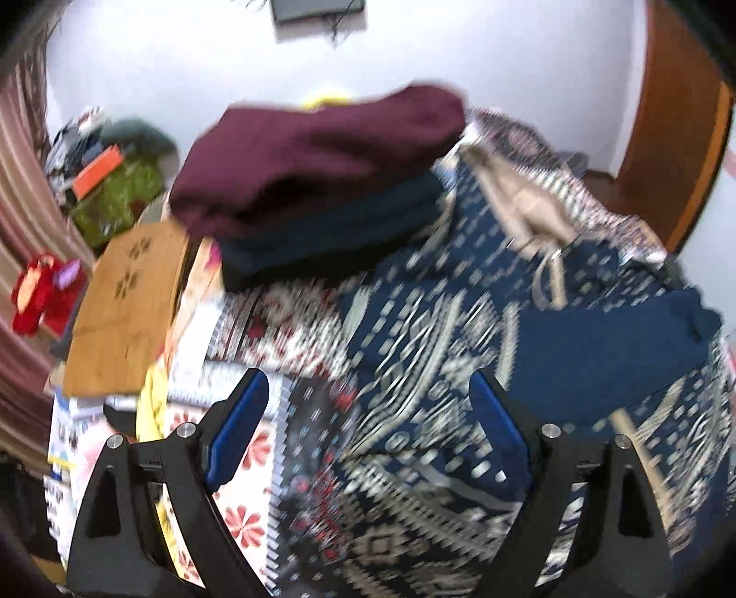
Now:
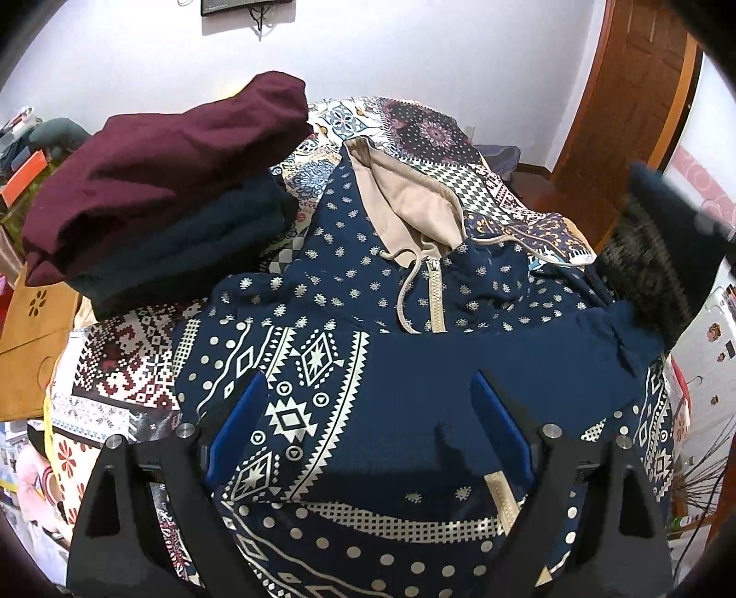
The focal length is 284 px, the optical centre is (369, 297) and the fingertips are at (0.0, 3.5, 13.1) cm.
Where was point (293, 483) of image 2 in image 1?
[474, 426]
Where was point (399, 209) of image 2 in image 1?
[518, 207]
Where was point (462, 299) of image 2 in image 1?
[575, 284]
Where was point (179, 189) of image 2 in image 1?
[378, 167]
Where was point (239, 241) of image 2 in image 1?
[407, 224]
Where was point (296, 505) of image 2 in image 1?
[476, 447]
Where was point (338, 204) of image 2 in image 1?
[471, 200]
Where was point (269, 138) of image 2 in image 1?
[450, 138]
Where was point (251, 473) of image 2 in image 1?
[436, 421]
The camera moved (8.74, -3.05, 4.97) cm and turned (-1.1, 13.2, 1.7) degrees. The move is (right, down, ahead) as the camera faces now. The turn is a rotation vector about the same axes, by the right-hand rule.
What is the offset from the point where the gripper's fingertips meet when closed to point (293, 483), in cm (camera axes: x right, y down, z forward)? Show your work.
Same point in image 1: (474, 426)
Lens distortion: too large to triangulate
Depth ≈ 15.1 cm
Right of the camera ≈ -4.9 cm
Down from the camera ≈ 12.1 cm
Offset = (right, down, depth) − fingertips = (-4.9, 12.1, 15.1) − (0.0, 3.5, 13.1) = (-4.9, 8.6, 2.0) cm
Between the fingers? no
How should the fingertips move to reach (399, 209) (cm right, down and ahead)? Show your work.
Same point in image 1: (518, 207)
Lens distortion: too large to triangulate
Depth ≈ 34.3 cm
Right of the camera ≈ 3.9 cm
Down from the camera ≈ -11.1 cm
Offset = (right, down, depth) − fingertips = (3.9, -11.1, 34.3) − (0.0, 3.5, 13.1) = (3.9, -14.6, 21.2) cm
Between the fingers? no
